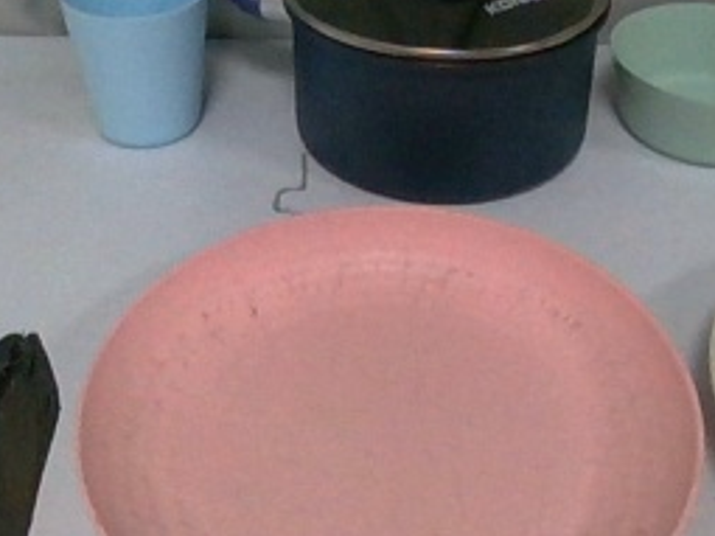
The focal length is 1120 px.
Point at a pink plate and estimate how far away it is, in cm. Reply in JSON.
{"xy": [393, 444], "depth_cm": 43.2}
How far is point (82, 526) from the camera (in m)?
0.40
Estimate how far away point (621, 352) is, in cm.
46.1
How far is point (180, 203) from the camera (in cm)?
56.7
